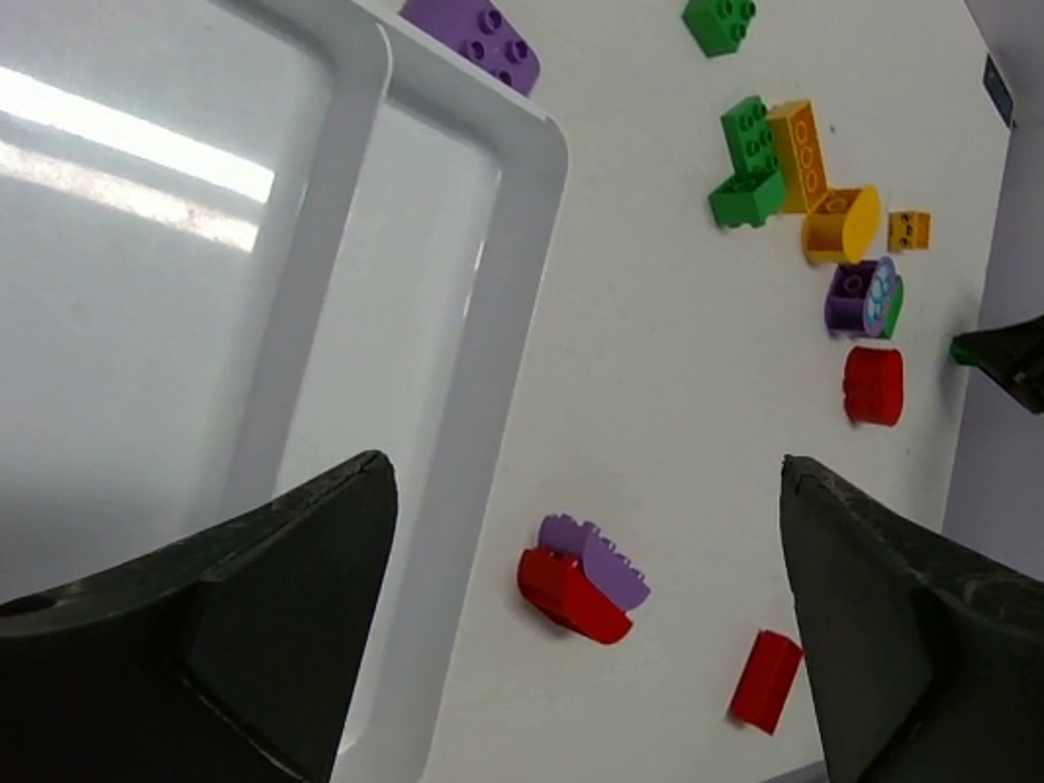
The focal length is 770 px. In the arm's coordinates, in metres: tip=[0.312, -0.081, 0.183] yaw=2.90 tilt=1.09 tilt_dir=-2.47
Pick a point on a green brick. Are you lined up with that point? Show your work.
Green brick: at (719, 10)
Going straight down, the gripper lands at: (222, 401)
Offset right in the picture ≈ 0.251 m
Offset up in the picture ≈ 0.189 m
Picture right, in the arm's axes = (cos(yaw), sin(yaw)) = (cos(2.90), sin(2.90)) = (-0.971, 0.239)
Picture up, in the arm's axes = (-sin(yaw), cos(yaw)) = (-0.239, -0.971)
Move = offset right · picture right + offset up · picture up = 0.251 · (-0.971, 0.239) + 0.189 · (-0.239, -0.971) = (-0.289, -0.124) m
Target = tip + move = (0.312, -0.081) + (-0.289, -0.124) = (0.023, -0.205) m
Distance to move = √((-0.289)² + (-0.124)²) = 0.314 m
Lined up (within 0.02 m)? 0.314 ≥ 0.02, so no
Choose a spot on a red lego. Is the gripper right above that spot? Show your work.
Red lego: at (772, 662)
Going straight down, the gripper lands at: (222, 401)
Offset right in the picture ≈ 0.354 m
Offset up in the picture ≈ -0.217 m
Picture right, in the arm's axes = (cos(yaw), sin(yaw)) = (cos(2.90), sin(2.90)) = (-0.971, 0.239)
Picture up, in the arm's axes = (-sin(yaw), cos(yaw)) = (-0.239, -0.971)
Move = offset right · picture right + offset up · picture up = 0.354 · (-0.971, 0.239) + (-0.217) · (-0.239, -0.971) = (-0.292, 0.295) m
Target = tip + move = (0.312, -0.081) + (-0.292, 0.295) = (0.020, 0.214) m
Distance to move = √((-0.292)² + 0.295²) = 0.415 m
Lined up (within 0.02 m)? 0.415 ≥ 0.02, so no
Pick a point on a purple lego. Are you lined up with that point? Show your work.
Purple lego: at (445, 4)
Going straight down, the gripper lands at: (222, 401)
Offset right in the picture ≈ 0.081 m
Offset up in the picture ≈ 0.147 m
Picture right, in the arm's axes = (cos(yaw), sin(yaw)) = (cos(2.90), sin(2.90)) = (-0.971, 0.239)
Picture up, in the arm's axes = (-sin(yaw), cos(yaw)) = (-0.239, -0.971)
Move = offset right · picture right + offset up · picture up = 0.081 · (-0.971, 0.239) + 0.147 · (-0.239, -0.971) = (-0.114, -0.123) m
Target = tip + move = (0.312, -0.081) + (-0.114, -0.123) = (0.198, -0.204) m
Distance to move = √((-0.114)² + (-0.123)²) = 0.168 m
Lined up (within 0.02 m)? 0.168 ≥ 0.02, so no
